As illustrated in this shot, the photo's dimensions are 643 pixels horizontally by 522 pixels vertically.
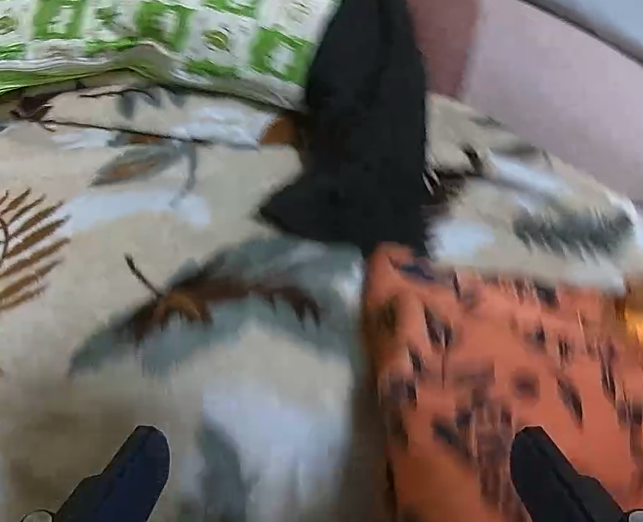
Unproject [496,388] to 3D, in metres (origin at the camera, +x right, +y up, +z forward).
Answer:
(0.085, -0.061, 0.194)

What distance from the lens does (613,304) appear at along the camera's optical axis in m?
0.29

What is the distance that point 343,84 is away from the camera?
0.32 meters

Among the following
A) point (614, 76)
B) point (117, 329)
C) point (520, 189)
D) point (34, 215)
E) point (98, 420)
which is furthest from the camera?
point (614, 76)

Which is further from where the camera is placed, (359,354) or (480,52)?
(480,52)

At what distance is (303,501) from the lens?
14.5 centimetres

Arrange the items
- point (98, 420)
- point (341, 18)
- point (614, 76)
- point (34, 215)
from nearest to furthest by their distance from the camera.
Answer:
point (98, 420) < point (34, 215) < point (341, 18) < point (614, 76)

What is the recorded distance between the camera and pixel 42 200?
26.6 cm

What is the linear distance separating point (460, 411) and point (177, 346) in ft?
0.42

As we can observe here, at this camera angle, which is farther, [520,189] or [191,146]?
[520,189]

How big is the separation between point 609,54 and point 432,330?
1.740 feet

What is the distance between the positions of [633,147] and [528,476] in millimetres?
531

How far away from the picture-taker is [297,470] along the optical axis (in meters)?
0.15

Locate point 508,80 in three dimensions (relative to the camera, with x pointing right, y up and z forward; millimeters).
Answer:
(210, 213, 437)

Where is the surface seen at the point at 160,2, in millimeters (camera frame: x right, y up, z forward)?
(-123, 202, 277)

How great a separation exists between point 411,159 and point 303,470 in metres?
0.26

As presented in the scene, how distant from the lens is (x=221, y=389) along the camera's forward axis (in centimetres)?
15.4

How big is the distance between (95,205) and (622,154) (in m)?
0.57

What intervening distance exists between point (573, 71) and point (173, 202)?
0.47m

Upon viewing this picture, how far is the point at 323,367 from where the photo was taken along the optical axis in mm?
192

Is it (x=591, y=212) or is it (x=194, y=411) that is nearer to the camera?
(x=194, y=411)

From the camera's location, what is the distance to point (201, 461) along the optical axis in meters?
0.13

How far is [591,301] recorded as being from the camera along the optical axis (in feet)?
0.96
